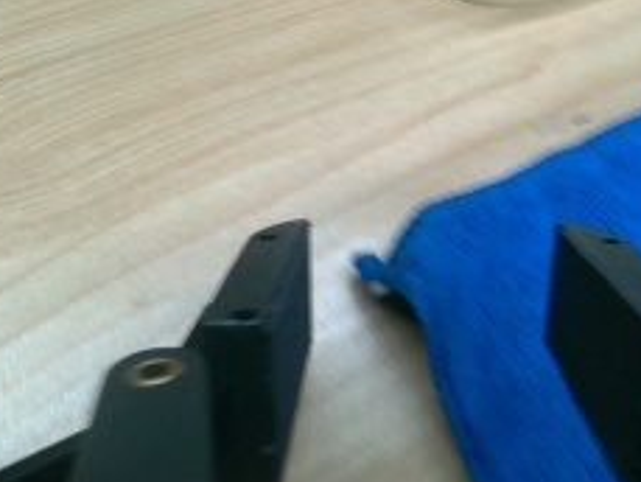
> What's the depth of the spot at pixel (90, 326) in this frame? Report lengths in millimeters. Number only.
119
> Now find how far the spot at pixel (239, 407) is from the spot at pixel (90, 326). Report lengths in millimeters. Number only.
56
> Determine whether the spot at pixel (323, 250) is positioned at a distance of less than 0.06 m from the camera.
Nope
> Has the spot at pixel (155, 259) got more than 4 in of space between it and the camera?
Yep
